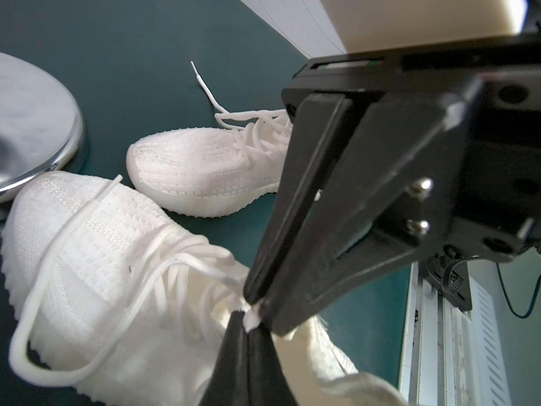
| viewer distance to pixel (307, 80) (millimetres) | 97 |
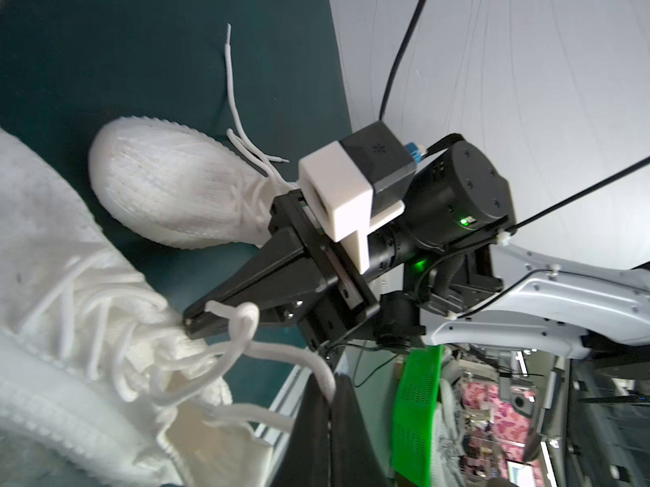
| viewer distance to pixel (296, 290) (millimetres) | 152 |
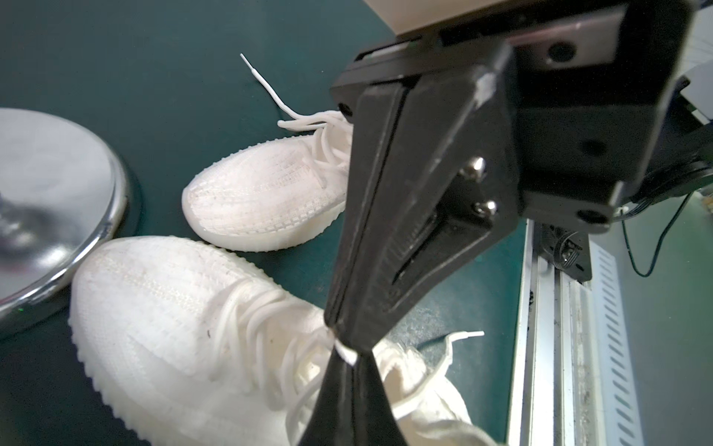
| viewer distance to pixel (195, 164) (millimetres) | 215 |
